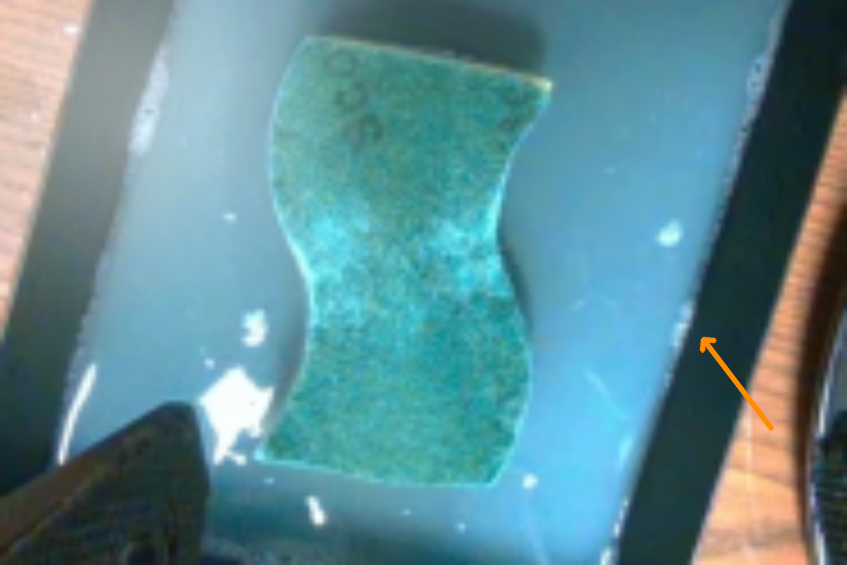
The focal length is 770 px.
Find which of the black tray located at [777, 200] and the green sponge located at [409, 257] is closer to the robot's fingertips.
the green sponge
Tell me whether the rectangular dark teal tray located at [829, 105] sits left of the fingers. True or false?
false
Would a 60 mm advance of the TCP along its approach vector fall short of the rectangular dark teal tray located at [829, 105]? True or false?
true
